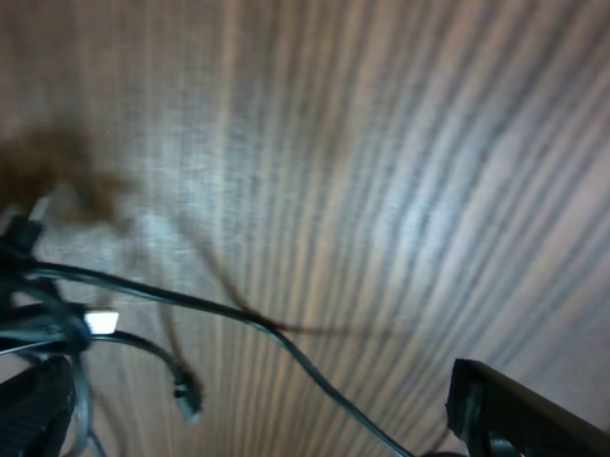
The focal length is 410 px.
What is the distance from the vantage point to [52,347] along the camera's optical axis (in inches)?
4.18

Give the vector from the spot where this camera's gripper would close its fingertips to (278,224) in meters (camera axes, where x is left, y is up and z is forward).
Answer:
(-0.001, 0.036, 0.023)

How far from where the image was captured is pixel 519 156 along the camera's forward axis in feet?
0.37

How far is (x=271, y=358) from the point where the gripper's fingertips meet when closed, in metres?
0.07

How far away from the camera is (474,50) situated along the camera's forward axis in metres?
0.09

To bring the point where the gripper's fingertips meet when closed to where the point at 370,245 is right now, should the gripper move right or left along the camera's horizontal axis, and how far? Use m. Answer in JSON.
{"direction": "right", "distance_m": 0.029}

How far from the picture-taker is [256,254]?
0.409 ft

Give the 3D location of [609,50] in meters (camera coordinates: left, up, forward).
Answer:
(-0.067, 0.040, 0.097)

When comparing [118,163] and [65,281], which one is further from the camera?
[65,281]

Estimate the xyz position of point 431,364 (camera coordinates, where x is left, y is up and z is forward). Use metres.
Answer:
(-0.053, -0.058, 0.179)

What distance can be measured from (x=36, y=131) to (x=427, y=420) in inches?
8.49

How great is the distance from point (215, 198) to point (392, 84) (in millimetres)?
52

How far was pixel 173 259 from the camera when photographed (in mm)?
122

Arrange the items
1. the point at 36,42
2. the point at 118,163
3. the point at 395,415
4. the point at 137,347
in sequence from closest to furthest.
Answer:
the point at 36,42 → the point at 118,163 → the point at 137,347 → the point at 395,415

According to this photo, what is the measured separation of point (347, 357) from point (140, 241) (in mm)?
96

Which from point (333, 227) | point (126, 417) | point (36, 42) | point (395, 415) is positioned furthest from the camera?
point (395, 415)

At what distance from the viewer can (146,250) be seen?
0.12m

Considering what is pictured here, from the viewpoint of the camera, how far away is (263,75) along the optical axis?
90 millimetres

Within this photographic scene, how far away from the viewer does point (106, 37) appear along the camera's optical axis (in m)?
0.08

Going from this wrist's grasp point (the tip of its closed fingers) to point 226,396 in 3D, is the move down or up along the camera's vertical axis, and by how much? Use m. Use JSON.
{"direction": "down", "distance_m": 0.040}

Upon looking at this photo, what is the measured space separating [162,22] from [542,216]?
11.7 cm

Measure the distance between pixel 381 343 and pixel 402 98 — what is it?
0.10 m

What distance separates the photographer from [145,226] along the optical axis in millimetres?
112

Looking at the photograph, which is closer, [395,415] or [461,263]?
[461,263]

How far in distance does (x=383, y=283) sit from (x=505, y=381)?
61 mm

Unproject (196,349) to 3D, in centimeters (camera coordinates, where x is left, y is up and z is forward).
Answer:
(4.1, -4.6, 15.3)
